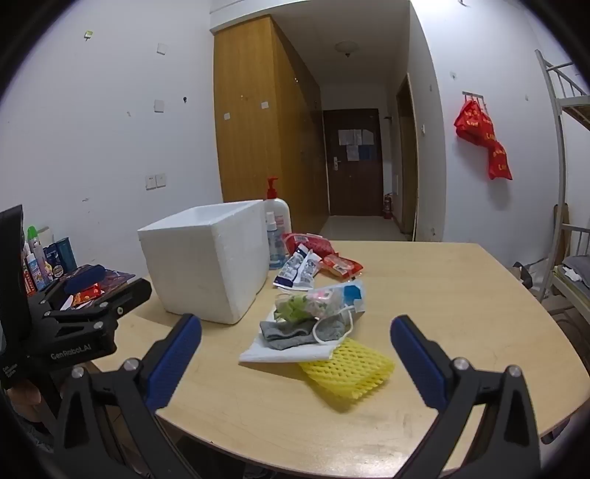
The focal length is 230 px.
**Of the two, the spot at (151, 136) and the spot at (350, 266), which one is farther back?
A. the spot at (151, 136) B. the spot at (350, 266)**
A.

**From where the camera stands, is the spot at (335, 137) or the spot at (206, 166) closer?
A. the spot at (335, 137) B. the spot at (206, 166)**
B.

**Of the spot at (375, 163) and the spot at (312, 342), which sits deeper in the scene?
A. the spot at (312, 342) B. the spot at (375, 163)**
B.

